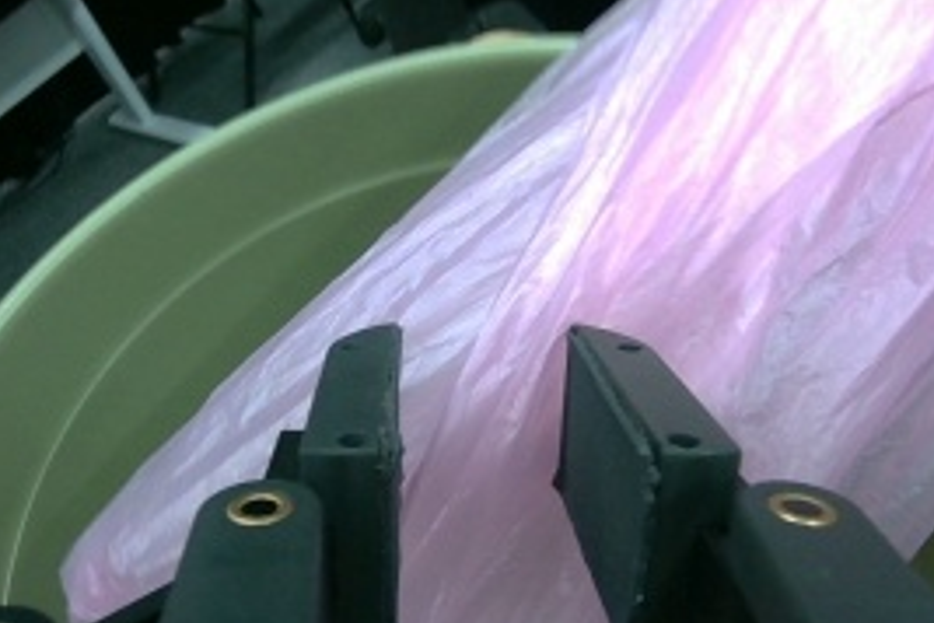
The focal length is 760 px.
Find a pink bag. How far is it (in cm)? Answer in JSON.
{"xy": [802, 225], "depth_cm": 12.8}
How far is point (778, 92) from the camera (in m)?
0.147
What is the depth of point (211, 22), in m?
2.202
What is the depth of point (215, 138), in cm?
20.7
